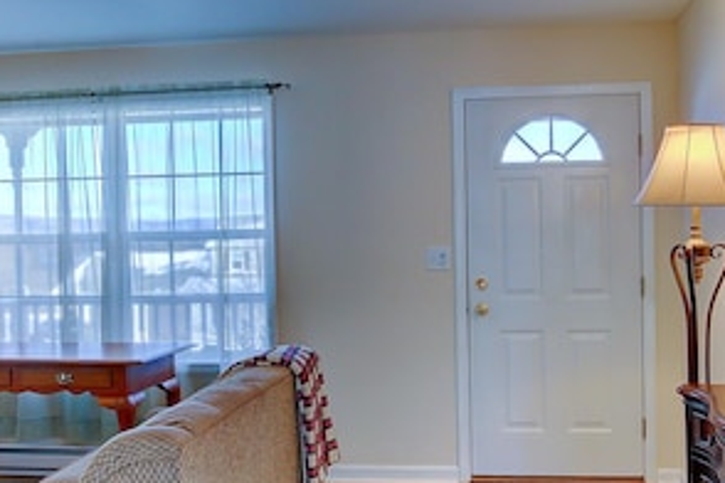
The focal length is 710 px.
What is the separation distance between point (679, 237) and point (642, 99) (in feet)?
2.35

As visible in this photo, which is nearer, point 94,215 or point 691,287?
point 691,287

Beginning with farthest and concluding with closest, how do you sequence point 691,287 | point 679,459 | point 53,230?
point 53,230 → point 679,459 → point 691,287

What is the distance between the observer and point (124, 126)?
391 cm

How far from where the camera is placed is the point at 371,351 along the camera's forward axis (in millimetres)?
3707

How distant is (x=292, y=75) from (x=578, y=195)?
1608mm

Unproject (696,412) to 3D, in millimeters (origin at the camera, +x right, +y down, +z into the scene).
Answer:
(963, 493, 1937)

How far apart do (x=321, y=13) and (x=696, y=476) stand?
2506 millimetres

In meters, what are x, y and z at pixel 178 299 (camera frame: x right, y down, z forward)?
(-0.95, 0.31, 3.86)

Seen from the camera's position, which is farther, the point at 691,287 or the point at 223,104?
the point at 223,104

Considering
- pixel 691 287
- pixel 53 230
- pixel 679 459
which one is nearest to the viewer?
pixel 691 287

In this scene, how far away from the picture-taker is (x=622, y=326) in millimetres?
3470

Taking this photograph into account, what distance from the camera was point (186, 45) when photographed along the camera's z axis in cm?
391

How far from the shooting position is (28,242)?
404 centimetres

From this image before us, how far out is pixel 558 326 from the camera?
11.6 feet

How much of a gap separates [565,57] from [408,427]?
2059mm

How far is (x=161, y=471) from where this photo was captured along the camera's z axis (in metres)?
1.80

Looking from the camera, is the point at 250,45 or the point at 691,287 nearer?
the point at 691,287

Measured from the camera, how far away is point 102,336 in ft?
12.9

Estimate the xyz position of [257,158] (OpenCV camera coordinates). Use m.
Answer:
(-0.52, -0.42, 3.78)

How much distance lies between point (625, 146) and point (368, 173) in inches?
51.6

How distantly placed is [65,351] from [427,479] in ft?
6.20

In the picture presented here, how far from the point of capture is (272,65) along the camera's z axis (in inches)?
150
